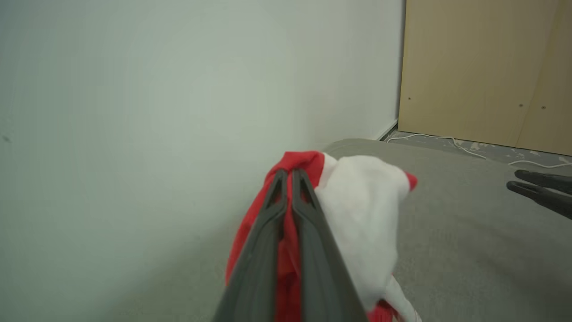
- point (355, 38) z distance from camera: 34.4 inches
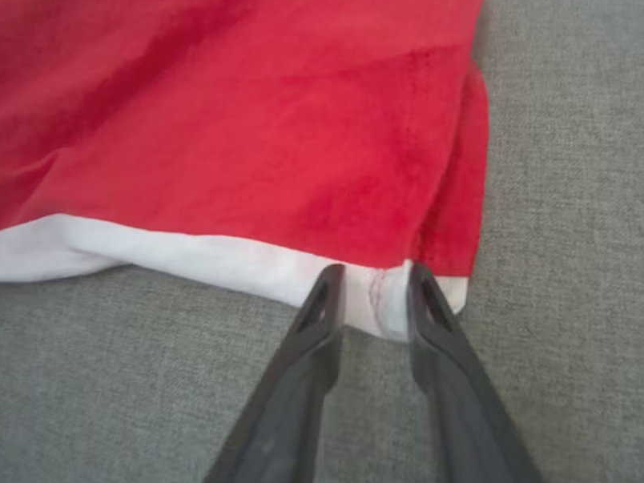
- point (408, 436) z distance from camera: 3.5 inches
